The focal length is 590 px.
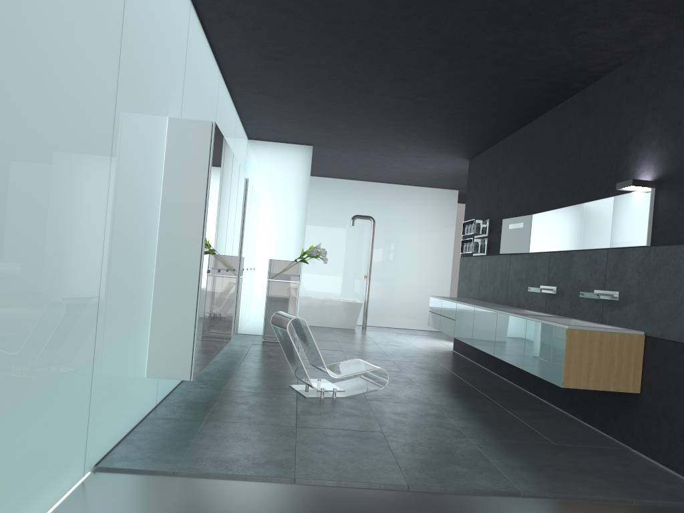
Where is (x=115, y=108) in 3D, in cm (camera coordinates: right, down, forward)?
(-140, -100, 368)

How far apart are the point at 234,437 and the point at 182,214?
189cm

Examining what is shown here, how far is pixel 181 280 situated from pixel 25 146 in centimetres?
255

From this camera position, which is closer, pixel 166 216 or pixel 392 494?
pixel 392 494

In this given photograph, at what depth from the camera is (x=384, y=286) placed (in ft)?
51.0

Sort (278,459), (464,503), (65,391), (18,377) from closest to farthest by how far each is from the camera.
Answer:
(18,377), (65,391), (464,503), (278,459)

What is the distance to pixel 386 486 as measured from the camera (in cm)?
398

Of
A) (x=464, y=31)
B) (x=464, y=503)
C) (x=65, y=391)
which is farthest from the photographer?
(x=464, y=31)

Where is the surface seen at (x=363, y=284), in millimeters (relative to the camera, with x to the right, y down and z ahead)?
(551, 388, 15501)

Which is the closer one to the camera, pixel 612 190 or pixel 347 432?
pixel 347 432

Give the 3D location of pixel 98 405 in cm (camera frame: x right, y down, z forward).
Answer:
(-157, 88, 383)

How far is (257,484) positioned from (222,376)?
346 centimetres

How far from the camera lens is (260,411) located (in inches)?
221

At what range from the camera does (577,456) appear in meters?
5.04

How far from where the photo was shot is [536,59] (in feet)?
20.4

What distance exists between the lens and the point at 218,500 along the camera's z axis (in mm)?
3516

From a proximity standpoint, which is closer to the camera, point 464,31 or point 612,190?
point 464,31

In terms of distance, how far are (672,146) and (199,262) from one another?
4.24m

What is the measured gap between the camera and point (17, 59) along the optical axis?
2422 mm

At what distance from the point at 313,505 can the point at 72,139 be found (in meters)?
2.47

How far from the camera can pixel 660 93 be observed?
5.46 m

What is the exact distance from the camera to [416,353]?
10.8 metres

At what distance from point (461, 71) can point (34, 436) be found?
18.7 feet
